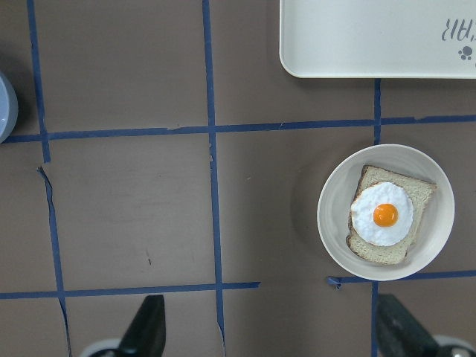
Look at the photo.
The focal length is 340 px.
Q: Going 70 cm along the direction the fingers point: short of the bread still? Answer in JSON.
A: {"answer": false}
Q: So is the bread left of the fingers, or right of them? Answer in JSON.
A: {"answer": "right"}
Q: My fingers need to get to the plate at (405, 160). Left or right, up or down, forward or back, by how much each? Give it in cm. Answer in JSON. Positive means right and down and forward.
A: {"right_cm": 22.6, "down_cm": -5.0, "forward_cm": 34.1}
